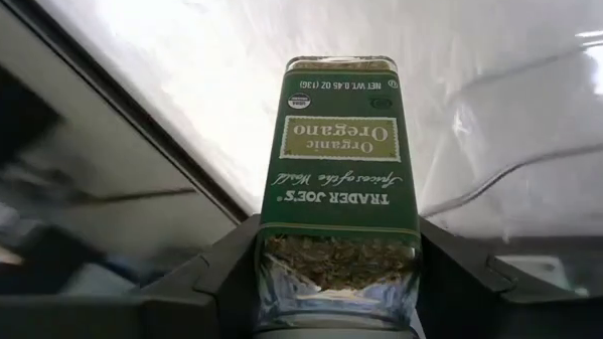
> What depth does the camera see the surface at <489, 229> at?
28.7 cm
> Determine the distance from the spice jar at <338, 159> to the surface at <489, 229>.
25.5 cm
> I'd like the distance from the camera to the surface at <416, 279>.
8.0 cm
> Could you check which is nearer to the camera, the spice jar at <338, 159> or the surface at <217, 64>?
the spice jar at <338, 159>
> In terms of depth, which comes first from the camera: the surface at <232, 306> or the surface at <147, 10>?
the surface at <232, 306>
> I need to know if the surface at <463, 30> is closer than 11 cm to the camera. (yes/no)
no
> distance camera the surface at <380, 328>
7.5 cm
